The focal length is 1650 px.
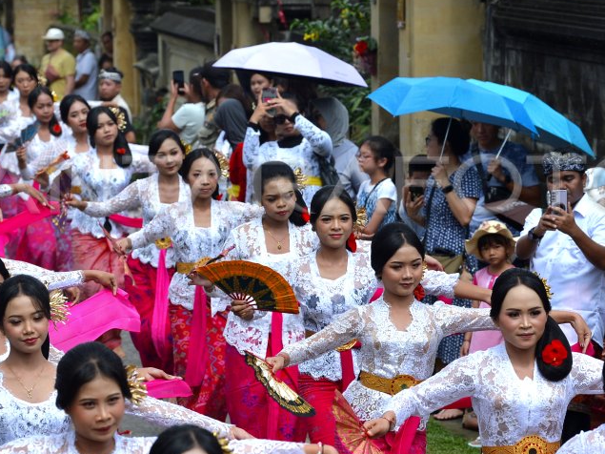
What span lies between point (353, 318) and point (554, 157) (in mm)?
2613

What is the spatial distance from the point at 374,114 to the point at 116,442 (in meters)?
11.0

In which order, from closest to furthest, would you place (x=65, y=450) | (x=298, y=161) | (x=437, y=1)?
(x=65, y=450) → (x=298, y=161) → (x=437, y=1)

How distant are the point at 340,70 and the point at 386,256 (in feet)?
19.0

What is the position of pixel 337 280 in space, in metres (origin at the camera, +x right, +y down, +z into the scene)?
(0.18, 0.27, 8.36)

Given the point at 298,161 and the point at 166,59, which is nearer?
the point at 298,161

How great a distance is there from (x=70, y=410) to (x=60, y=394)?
82mm

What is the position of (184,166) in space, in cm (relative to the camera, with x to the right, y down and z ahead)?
(-75, -38, 1042)

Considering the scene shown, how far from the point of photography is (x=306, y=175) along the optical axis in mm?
11745

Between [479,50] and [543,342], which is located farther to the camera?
[479,50]

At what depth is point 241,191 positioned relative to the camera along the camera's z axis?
12384 mm

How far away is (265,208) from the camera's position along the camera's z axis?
913 centimetres

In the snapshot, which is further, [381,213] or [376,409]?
[381,213]

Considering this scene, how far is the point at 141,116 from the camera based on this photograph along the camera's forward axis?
24658mm

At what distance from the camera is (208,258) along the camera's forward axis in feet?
32.2

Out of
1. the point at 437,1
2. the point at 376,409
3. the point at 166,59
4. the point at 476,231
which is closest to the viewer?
the point at 376,409

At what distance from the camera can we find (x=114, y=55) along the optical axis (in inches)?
1074

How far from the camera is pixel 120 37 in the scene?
27.3 meters

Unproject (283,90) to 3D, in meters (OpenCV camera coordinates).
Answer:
(-0.15, -1.06, 12.74)

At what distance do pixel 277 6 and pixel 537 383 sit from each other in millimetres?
12031

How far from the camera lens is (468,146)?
11.2m

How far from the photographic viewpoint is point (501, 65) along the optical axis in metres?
14.9

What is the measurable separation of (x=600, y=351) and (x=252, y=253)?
6.57 ft
